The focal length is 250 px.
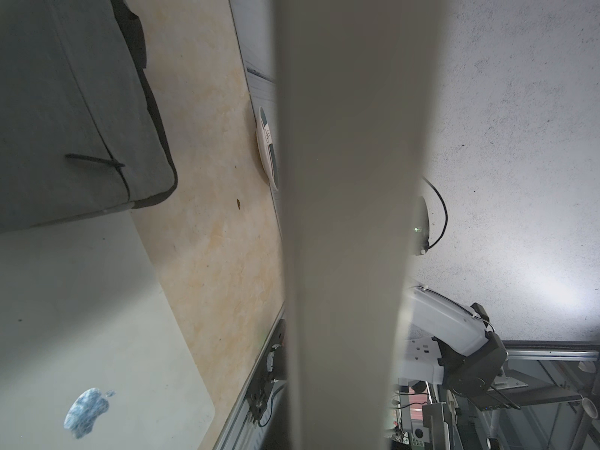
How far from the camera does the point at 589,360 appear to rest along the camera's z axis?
2.211 ft

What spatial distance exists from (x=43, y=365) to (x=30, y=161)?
13.4 cm

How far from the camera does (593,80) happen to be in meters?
0.51

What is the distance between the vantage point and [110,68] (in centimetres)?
21.4

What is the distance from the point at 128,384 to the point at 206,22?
50.9 centimetres

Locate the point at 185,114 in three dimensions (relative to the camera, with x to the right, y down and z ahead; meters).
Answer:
(-0.163, -0.148, 0.372)

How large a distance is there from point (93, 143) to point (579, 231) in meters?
0.94

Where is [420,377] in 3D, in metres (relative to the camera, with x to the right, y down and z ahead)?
(0.210, 0.247, 0.422)

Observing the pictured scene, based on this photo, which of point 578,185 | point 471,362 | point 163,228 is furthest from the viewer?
point 578,185

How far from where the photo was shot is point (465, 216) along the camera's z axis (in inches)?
25.28

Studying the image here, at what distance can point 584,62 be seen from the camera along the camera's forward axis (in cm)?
50.6

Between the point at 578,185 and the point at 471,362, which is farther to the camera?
the point at 578,185

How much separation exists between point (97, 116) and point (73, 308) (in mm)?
143

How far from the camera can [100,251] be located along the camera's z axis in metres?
0.23

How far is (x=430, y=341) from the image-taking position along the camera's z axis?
1.406ft

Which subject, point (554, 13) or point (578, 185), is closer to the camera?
point (554, 13)

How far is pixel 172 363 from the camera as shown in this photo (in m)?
0.30

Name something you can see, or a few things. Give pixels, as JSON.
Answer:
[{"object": "laptop", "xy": [350, 195]}]
